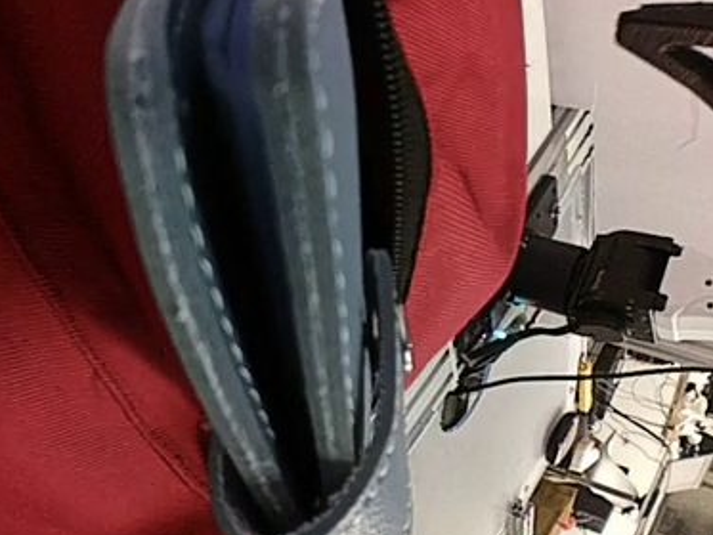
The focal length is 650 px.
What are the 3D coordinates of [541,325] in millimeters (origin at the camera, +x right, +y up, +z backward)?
(181, -59, -619)

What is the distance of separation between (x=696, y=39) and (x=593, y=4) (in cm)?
43.9

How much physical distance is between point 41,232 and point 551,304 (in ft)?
1.611

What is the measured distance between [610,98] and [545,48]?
0.092 meters

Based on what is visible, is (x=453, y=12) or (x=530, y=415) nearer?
(x=453, y=12)

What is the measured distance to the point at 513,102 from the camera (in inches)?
7.95

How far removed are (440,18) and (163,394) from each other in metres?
0.119

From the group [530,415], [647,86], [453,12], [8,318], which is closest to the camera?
[8,318]

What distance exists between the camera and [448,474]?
0.614 metres

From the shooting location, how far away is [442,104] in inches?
6.33

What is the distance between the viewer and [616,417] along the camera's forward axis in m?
3.181

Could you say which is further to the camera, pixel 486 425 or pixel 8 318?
pixel 486 425

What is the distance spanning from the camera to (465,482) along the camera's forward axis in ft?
2.200

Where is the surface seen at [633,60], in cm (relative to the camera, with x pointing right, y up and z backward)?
(26.8, 19.2, -56.3)

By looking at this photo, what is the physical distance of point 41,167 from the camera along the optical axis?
0.366 ft

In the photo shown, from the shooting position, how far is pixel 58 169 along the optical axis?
114mm

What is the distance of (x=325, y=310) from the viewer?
53 millimetres

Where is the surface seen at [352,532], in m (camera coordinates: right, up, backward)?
(0.000, -0.026, -0.060)

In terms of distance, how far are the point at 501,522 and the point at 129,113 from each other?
922mm

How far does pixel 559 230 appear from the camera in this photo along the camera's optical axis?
671mm

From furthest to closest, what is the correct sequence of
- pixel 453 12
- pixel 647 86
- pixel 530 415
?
pixel 530 415
pixel 647 86
pixel 453 12

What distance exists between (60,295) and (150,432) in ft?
0.178

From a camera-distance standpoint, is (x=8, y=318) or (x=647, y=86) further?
(x=647, y=86)
